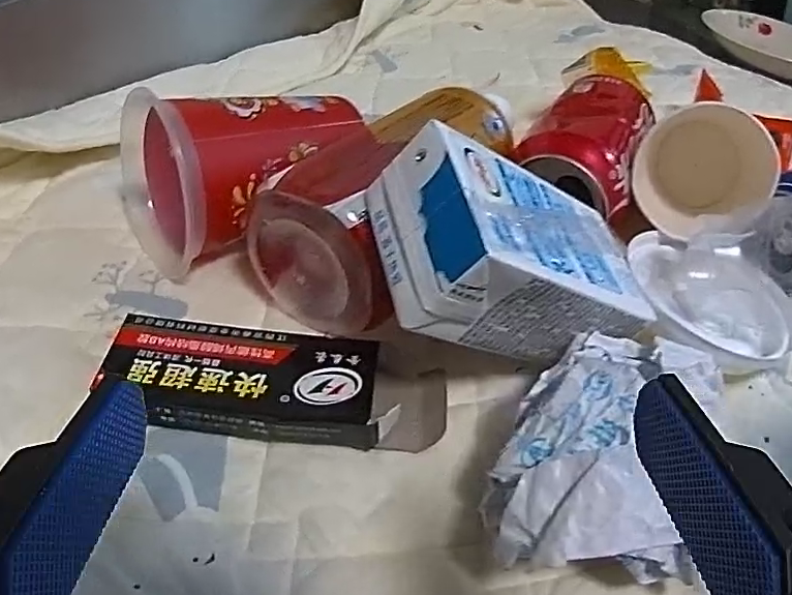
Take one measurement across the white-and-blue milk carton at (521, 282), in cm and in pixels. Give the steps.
Physical size ≈ 10.8 cm
Edges: (365, 189), (610, 335)
Size in the image = √((610 − 365)² + (335 − 189)²) = 285 px
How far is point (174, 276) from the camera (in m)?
0.30
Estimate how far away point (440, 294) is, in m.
0.19
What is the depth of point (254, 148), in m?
0.29
